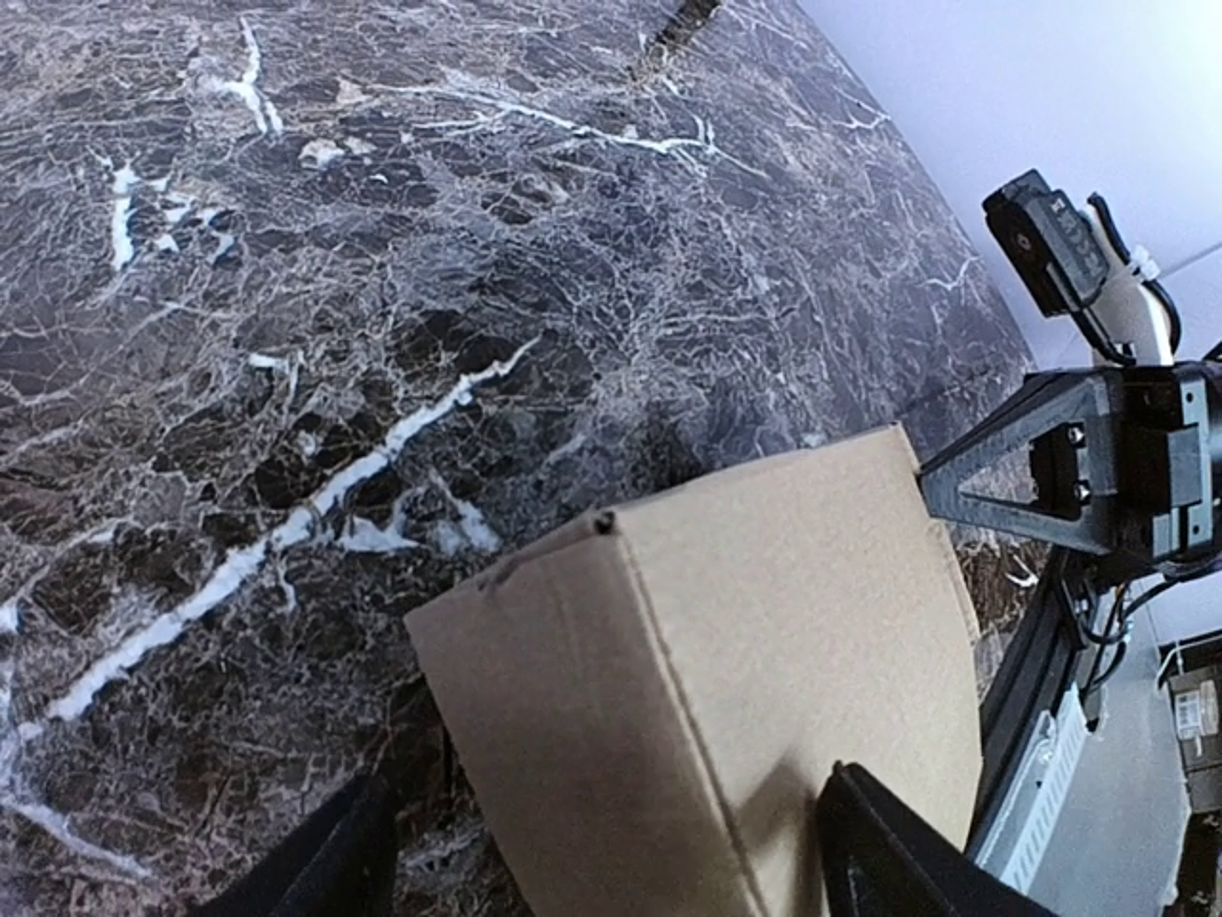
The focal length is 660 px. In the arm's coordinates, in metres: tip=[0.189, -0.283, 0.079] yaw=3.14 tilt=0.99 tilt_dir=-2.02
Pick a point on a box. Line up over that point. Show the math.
Box: pixel (655, 682)
Where the gripper would land: (610, 808)
Gap right in the picture ≈ -0.006 m, ignoring height (the point only appears right of the landing spot because of the viewpoint)
Gap up in the picture ≈ 0.019 m
Picture right, in the arm's axes = (cos(yaw), sin(yaw)) = (cos(3.14), sin(3.14)) = (-1.000, 0.002)
Picture up, in the arm's axes = (-sin(yaw), cos(yaw)) = (-0.002, -1.000)
Move = gap right × picture right + gap up × picture up = -0.006 × (-1.000, 0.002) + 0.019 × (-0.002, -1.000) = (0.006, -0.019) m
Target = tip + move = (0.189, -0.283) + (0.006, -0.019) = (0.195, -0.302) m
Distance to move = √(0.006² + (-0.019)²) = 0.01992 m
Already lined up (within 0.02 m)? 0.01992 < 0.02, so yes
